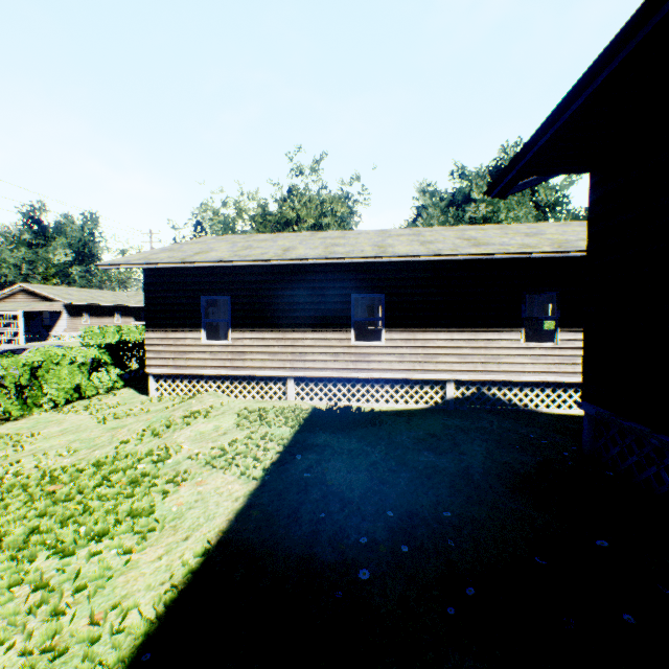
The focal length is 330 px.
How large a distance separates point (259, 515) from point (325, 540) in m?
0.81

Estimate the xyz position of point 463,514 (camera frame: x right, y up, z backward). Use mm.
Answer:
(1365, -1907, -3537)

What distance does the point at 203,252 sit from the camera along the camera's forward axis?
37.2ft

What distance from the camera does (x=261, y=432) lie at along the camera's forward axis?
5.97 metres

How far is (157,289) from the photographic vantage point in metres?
11.3

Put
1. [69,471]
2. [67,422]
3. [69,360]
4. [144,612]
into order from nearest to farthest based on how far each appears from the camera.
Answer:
[144,612]
[69,471]
[67,422]
[69,360]

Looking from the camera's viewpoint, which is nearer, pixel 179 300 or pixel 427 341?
pixel 427 341

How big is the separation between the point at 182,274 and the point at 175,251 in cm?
138

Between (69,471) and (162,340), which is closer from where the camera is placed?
(69,471)

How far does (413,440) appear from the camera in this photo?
563cm

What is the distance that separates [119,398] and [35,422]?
2699 mm

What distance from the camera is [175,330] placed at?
11.3 metres

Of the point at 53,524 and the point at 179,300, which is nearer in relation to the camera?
the point at 53,524

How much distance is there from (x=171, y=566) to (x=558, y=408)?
1117 cm

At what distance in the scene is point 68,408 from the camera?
10406mm

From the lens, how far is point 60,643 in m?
2.17

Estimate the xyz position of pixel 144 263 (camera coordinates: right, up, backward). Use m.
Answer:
(-5.64, 2.10, -9.95)

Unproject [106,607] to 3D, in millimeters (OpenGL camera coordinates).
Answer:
(-1659, -1986, -2430)

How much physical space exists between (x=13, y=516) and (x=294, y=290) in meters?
8.09

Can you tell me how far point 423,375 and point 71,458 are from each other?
858 cm

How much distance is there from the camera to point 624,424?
4094 mm

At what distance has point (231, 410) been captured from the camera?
24.6ft

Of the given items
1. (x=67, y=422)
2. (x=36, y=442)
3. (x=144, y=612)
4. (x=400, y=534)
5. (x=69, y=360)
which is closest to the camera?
(x=144, y=612)
